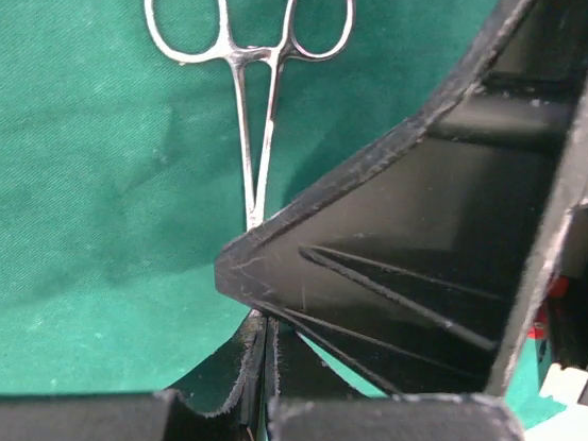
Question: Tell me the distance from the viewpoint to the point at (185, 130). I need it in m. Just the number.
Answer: 0.14

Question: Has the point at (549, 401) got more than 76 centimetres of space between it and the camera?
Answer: No

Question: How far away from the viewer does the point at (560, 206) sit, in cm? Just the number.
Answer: 6

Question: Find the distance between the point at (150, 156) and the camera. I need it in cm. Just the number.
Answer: 14

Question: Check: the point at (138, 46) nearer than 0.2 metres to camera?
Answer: Yes

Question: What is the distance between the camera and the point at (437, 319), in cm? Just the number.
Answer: 9

